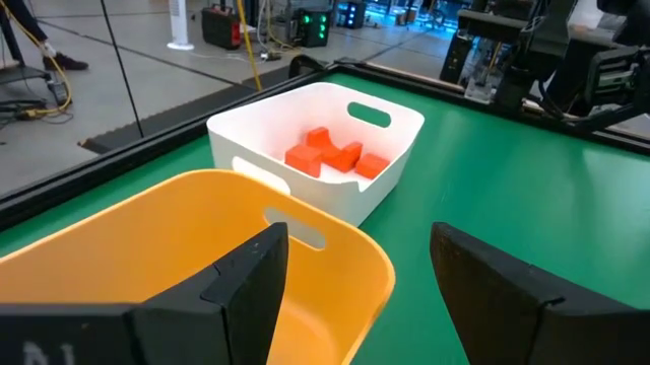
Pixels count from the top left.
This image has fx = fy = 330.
**Question:** For this image, determine the depth of the spot at x=483, y=27.
**Answer:** It's 103.0 cm away.

**Question:** For this image, determine the depth of the spot at x=193, y=259.
**Answer:** It's 22.9 cm away.

**Question:** For this image, determine the depth of the spot at x=126, y=113.
**Answer:** It's 228.9 cm away.

**Question:** For this image, determine the depth of the spot at x=609, y=137.
**Answer:** It's 59.8 cm away.

